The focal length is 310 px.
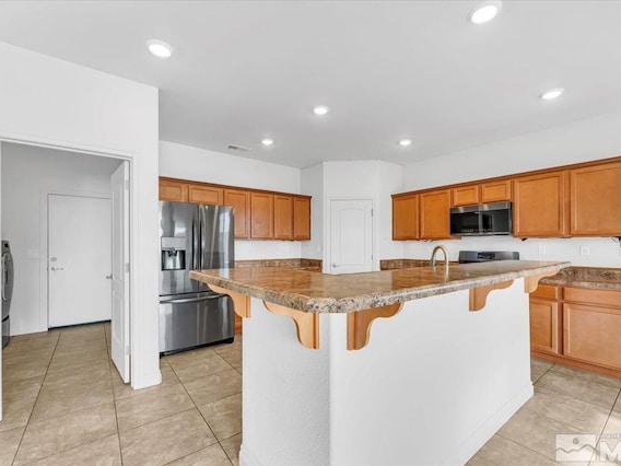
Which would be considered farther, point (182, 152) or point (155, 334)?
point (182, 152)

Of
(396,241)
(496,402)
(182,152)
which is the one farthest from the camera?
(396,241)

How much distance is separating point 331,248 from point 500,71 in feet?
10.8

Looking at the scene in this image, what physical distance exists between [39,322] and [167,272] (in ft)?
7.93

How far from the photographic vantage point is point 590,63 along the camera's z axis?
7.49 feet

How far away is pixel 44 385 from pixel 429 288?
3.42 metres

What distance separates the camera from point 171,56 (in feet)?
7.57

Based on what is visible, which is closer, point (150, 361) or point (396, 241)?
point (150, 361)

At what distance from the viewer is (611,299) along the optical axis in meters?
2.77

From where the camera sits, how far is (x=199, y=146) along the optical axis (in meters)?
4.48

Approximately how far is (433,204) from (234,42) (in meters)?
3.45

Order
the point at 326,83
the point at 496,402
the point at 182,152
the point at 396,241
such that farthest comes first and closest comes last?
1. the point at 396,241
2. the point at 182,152
3. the point at 326,83
4. the point at 496,402

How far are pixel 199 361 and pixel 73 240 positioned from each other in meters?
2.93

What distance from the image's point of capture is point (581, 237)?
334 cm

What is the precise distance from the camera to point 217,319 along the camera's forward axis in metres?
3.84

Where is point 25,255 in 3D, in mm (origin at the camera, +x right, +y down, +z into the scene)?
(-3833, 303, 4302)

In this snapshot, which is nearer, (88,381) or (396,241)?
(88,381)

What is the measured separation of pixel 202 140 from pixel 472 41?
336 centimetres

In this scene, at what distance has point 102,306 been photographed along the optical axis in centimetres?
486

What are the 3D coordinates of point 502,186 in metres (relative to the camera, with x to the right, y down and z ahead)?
(2.38, -0.57, 3.77)

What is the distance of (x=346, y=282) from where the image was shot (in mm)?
1111

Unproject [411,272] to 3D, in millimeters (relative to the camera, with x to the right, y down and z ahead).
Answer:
(502, 198, 1522)

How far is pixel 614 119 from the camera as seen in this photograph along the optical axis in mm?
3120
